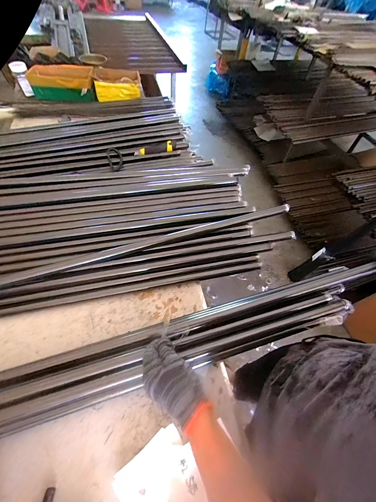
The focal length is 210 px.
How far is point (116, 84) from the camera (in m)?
0.990
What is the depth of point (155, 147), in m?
0.782
